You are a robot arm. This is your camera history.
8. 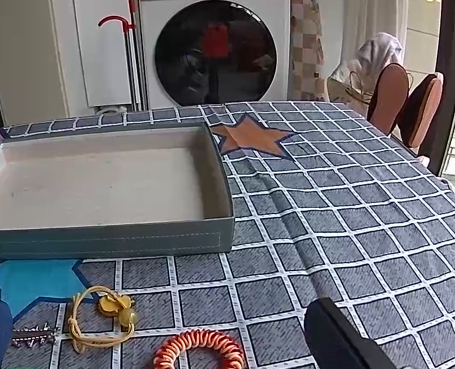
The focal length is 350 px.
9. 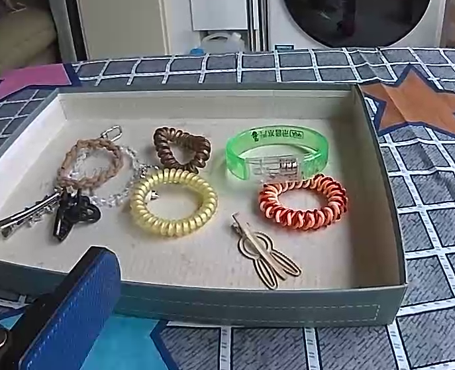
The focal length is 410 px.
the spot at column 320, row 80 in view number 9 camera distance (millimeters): 414
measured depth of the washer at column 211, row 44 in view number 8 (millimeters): 1307
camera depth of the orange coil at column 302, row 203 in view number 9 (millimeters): 271
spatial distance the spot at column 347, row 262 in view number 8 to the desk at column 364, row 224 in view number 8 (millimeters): 62
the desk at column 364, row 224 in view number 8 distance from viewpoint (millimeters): 331
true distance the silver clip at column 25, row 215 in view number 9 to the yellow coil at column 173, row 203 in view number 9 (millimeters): 111
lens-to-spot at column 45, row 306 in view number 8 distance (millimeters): 224
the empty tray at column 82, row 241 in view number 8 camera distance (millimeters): 259
